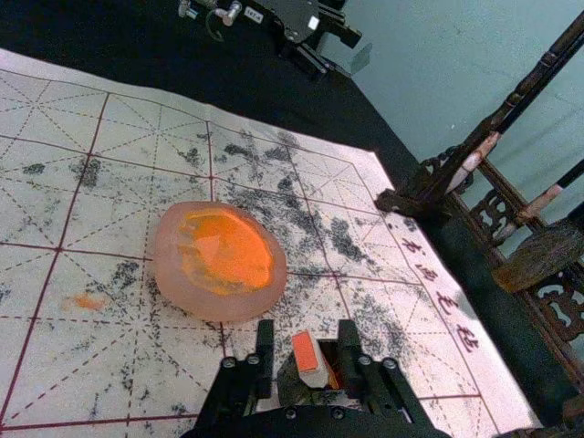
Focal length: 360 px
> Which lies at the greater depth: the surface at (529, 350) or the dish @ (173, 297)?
The surface at (529, 350)
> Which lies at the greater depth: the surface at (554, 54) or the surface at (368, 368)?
The surface at (554, 54)
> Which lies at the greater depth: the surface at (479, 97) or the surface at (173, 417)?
The surface at (479, 97)
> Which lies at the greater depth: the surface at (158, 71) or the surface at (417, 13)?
The surface at (417, 13)
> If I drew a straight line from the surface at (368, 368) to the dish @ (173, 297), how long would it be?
13.0 centimeters
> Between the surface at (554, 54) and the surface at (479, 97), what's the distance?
20.9 centimeters
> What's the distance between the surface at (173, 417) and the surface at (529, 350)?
32.5 centimeters
